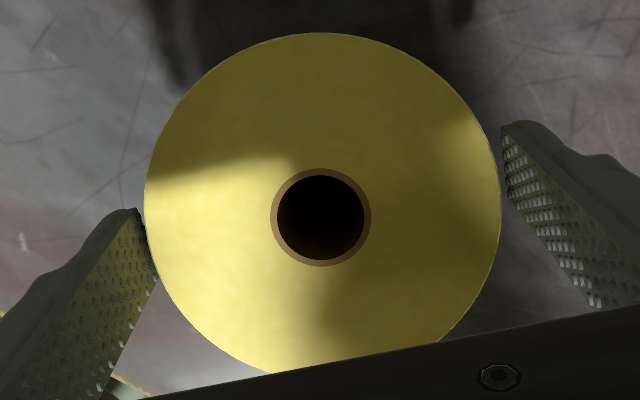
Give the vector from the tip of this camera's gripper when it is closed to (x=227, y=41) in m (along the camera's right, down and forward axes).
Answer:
(-0.041, -0.070, 0.080)

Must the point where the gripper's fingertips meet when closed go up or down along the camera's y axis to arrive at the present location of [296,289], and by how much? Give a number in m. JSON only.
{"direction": "down", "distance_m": 0.026}

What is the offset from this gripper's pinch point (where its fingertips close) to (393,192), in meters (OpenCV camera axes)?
(0.020, -0.003, -0.013)

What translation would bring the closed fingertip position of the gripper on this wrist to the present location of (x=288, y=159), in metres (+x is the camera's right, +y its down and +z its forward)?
(-0.010, -0.012, -0.014)

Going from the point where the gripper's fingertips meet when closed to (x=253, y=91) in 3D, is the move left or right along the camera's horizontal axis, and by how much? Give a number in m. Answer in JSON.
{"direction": "left", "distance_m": 0.019}

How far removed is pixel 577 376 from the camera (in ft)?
0.209

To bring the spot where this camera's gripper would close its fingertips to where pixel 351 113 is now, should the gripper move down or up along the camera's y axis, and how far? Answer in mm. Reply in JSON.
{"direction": "up", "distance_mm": 25}

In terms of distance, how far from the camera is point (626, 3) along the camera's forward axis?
25.5 centimetres

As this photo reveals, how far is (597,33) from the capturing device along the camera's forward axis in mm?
258

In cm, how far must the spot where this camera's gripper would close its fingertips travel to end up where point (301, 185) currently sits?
6.9

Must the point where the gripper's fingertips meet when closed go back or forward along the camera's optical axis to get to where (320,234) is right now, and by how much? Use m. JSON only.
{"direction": "forward", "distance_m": 0.020}

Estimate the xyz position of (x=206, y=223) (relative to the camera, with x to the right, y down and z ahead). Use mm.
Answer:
(-33, 7, 177)

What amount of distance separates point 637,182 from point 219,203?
0.108 meters

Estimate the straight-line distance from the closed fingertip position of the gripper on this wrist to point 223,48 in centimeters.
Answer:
11.3

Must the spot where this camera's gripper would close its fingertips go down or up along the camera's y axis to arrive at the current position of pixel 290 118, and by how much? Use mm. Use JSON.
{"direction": "up", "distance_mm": 24}

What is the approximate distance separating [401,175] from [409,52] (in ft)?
0.357

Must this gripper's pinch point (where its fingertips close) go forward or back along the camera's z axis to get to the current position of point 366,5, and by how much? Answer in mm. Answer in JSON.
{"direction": "forward", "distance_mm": 74}

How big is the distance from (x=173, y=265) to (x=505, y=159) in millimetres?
103

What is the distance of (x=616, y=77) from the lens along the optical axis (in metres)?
0.262

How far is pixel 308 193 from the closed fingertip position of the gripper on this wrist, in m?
0.070
